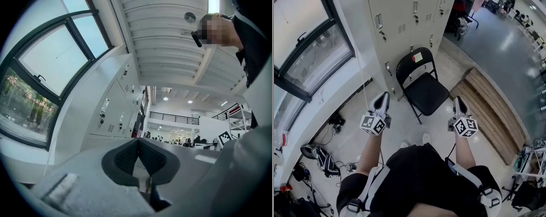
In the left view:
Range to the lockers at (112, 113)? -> ~19.8 inches
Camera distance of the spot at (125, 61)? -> ~21.5 inches
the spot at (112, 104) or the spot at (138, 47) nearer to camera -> the spot at (112, 104)
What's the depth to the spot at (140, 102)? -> ~51.7 inches
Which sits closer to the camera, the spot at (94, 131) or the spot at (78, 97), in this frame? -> the spot at (94, 131)
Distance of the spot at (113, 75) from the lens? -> ~17.9 inches
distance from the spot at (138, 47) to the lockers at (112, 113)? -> ~69.1 inches
